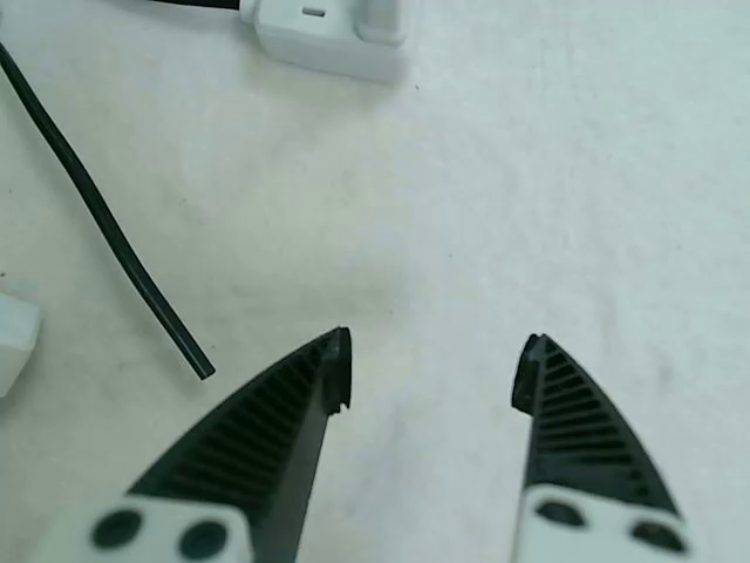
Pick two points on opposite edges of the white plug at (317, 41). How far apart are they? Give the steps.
Physical size ≈ 4.9 cm
Opposite edges: (260, 41), (406, 41)
Apparent size = 406 - 260 = 146 px
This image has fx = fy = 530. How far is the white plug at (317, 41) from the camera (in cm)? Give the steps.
Distance from the camera = focal length · physical size / apparent size = 530 · 4.9 / 146 = 17.8 cm
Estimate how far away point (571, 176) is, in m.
0.177
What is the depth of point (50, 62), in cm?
17.9
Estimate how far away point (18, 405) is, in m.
0.171
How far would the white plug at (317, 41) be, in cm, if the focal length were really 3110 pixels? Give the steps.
Distance from the camera = focal length · physical size / apparent size = 3110 · 4.9 / 146 = 104.4 cm
